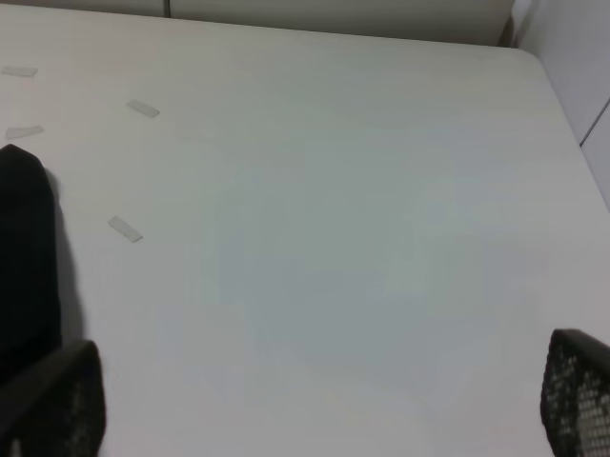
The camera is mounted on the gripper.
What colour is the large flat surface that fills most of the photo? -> White or pale grey
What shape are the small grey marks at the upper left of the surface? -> Roughly rectangular strips
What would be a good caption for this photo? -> A mostly empty pale surface with a dark item at its left edge and dark gripper tips in the lower corners.
What's the z-distance of point x=362, y=76 from the camera? Roughly is fine. Tell me briefly. -> The camera is 0.63m from point x=362, y=76.
Is point x=48, y=223 more in the foreground than point x=144, y=442? Reply YES or NO. -> NO
How far is the spot at x=24, y=248 from where the picture was taken? Roughly is fine. Tell me briefly. -> The camera is 0.41m from the spot at x=24, y=248.
Camera-wise, point x=57, y=307 or point x=343, y=228, which is closer? Tell me briefly. -> Point x=57, y=307.
